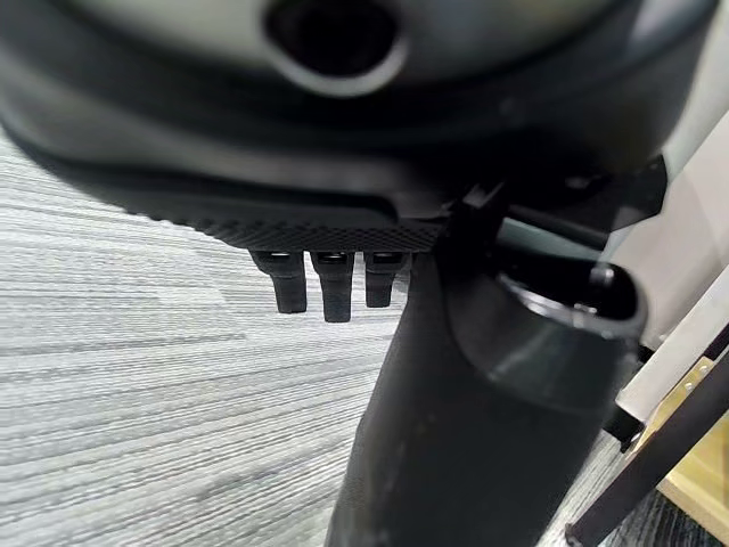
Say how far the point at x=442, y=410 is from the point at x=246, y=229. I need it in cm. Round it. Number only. 5
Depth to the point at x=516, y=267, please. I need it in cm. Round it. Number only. 6
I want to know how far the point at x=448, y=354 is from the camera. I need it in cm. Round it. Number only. 6
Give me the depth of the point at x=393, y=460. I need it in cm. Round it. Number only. 8
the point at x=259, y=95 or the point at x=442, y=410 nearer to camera point at x=259, y=95
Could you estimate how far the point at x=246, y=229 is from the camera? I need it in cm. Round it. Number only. 7
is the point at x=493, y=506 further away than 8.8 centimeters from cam No.
